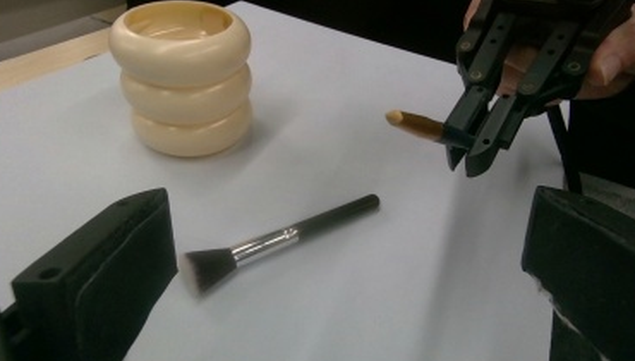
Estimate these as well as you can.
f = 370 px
the depth at the spot at pixel (309, 238)? Reply in plain English.
The distance from the camera to the spot at pixel (309, 238) comes out to 0.260 metres.
Please report the distance between the lens and the cream ribbed wooden cup @ (181, 78). Reply in plain English.
The estimated depth of the cream ribbed wooden cup @ (181, 78) from the camera is 0.252 metres.
Would you say the spot at pixel (84, 40) or the spot at pixel (234, 50) is farther from the camera? Reply in plain English.
Between the spot at pixel (84, 40) and the spot at pixel (234, 50), the more distant from the lens is the spot at pixel (84, 40).
